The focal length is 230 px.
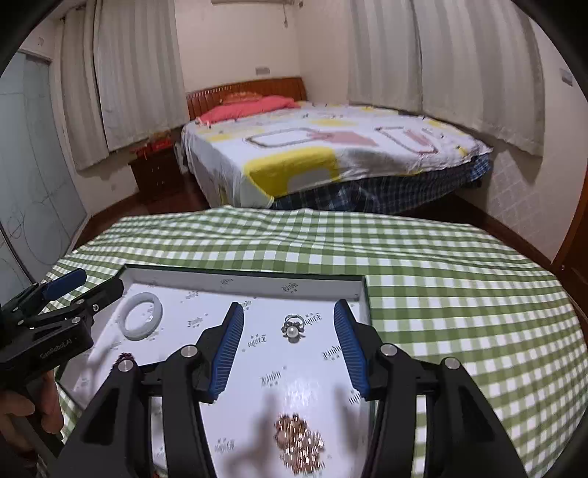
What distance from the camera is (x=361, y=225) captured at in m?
0.376

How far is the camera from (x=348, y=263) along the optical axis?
26.9cm

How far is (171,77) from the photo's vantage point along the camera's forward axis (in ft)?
4.807

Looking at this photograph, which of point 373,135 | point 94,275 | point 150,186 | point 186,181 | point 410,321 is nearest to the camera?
point 410,321

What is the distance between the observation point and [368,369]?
68 mm

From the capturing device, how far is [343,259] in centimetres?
27.5

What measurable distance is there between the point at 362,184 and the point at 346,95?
1.844 meters

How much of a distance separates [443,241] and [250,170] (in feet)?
1.265

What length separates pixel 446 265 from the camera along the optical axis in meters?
0.250

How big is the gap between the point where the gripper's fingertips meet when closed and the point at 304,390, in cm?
9.0

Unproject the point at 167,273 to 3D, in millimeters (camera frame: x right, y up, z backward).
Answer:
(-156, -28, -266)

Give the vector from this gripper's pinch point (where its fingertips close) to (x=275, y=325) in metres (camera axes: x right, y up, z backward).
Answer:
(-0.012, -0.038, -0.091)

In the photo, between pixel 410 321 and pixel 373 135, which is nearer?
pixel 410 321

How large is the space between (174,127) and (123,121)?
56.0 cm

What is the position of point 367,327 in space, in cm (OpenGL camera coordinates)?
(3.6, -3.3, -9.1)

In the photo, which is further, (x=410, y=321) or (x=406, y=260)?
(x=406, y=260)

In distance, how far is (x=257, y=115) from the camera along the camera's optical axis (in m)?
1.616

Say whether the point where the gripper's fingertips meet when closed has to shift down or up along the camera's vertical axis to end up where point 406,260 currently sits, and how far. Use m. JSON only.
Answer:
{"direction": "up", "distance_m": 0.026}

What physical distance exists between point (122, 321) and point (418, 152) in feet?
2.973

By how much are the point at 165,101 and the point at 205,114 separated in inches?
18.49

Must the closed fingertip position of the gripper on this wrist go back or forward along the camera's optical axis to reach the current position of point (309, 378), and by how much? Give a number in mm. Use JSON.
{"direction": "forward", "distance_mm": 44}

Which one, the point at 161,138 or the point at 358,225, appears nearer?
the point at 358,225

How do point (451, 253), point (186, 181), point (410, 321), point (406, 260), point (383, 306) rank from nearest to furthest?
point (410, 321) < point (383, 306) < point (406, 260) < point (451, 253) < point (186, 181)

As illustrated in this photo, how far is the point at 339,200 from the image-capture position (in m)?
0.522

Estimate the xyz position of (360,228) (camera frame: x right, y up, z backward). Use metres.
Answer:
(0.126, 0.040, -0.370)

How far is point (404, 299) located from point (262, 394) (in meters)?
0.178

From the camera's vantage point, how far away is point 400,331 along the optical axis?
7.73 inches
